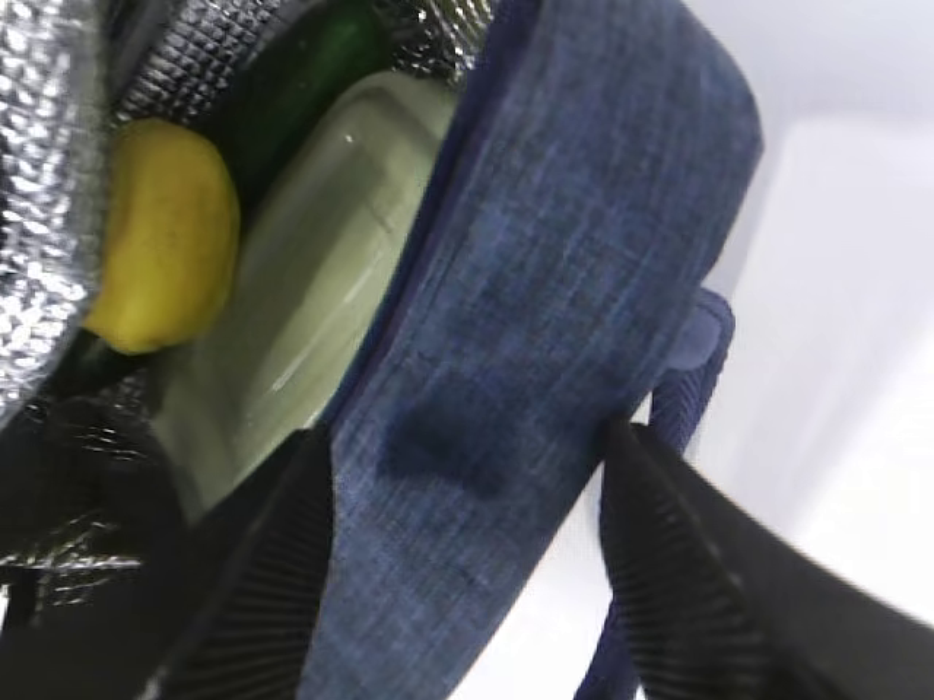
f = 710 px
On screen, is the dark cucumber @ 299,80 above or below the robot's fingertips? above
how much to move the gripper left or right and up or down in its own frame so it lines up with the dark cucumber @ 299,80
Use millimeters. left: 53 mm, up: 47 mm
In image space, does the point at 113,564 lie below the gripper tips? yes
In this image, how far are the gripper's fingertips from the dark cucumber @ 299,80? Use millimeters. 179 mm
